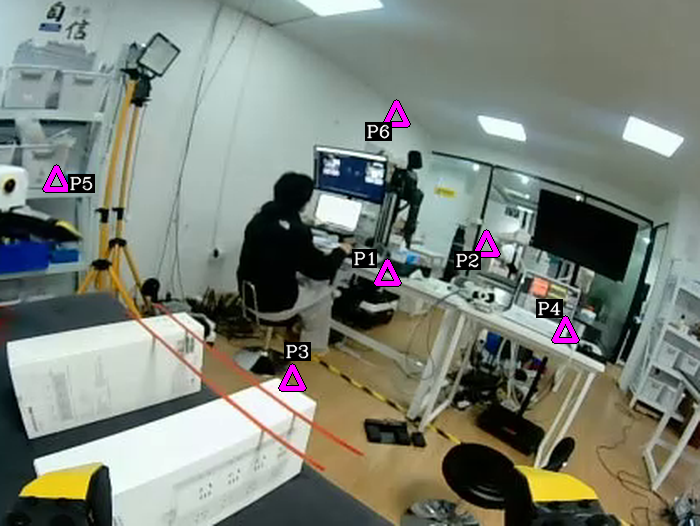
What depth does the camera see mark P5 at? 1.30 metres.
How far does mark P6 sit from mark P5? 4.46 metres.
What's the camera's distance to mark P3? 2.05 metres.
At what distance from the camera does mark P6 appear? 4.82 metres.
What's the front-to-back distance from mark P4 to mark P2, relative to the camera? 4.03 metres.
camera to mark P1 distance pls 1.96 metres.
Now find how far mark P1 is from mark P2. 4.23 metres.
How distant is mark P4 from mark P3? 1.61 metres.
